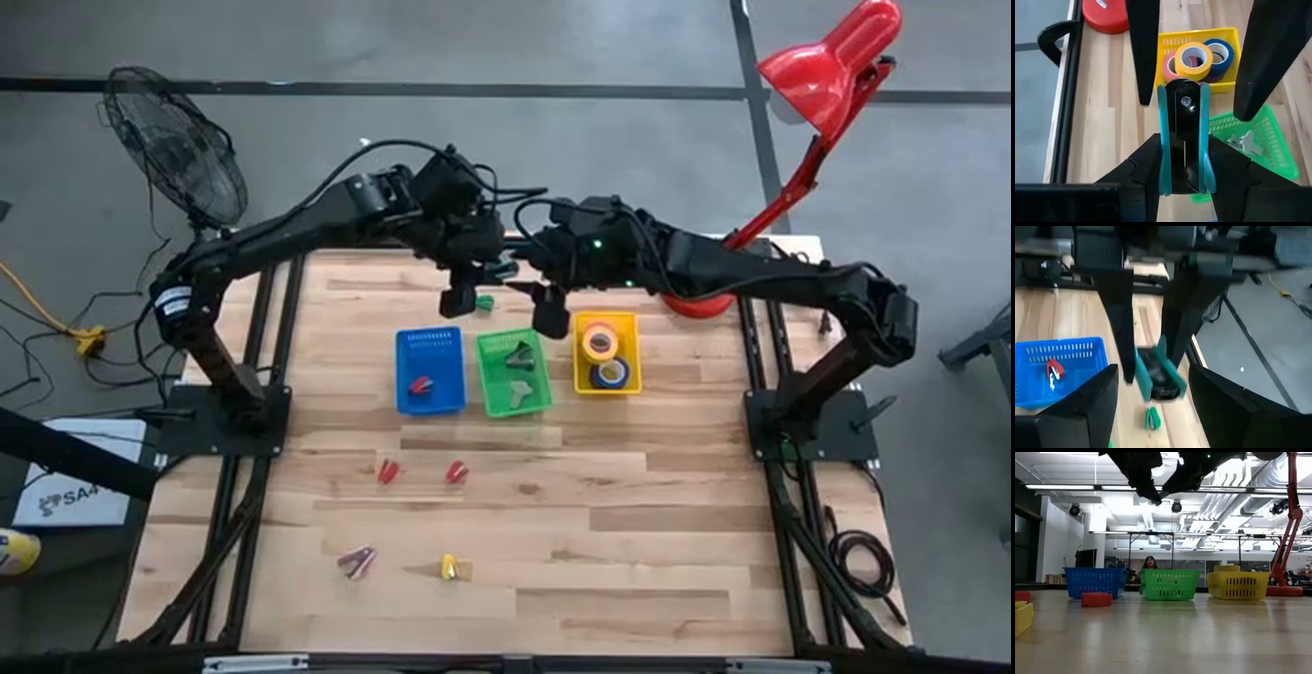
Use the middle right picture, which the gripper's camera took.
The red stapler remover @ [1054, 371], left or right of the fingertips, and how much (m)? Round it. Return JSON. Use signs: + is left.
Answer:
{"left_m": 0.16}
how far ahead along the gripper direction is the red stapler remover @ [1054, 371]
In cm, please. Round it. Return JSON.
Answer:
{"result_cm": 23}
